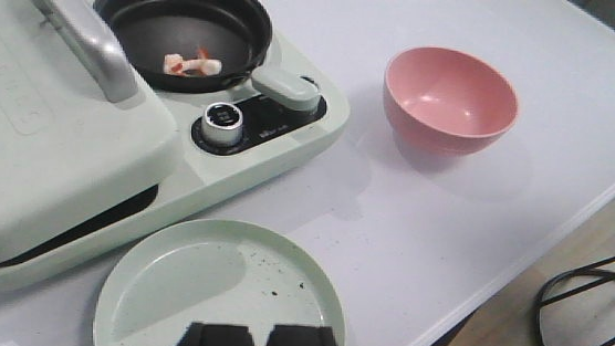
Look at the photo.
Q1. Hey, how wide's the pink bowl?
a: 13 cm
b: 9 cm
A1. a

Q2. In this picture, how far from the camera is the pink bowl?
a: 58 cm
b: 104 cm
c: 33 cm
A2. a

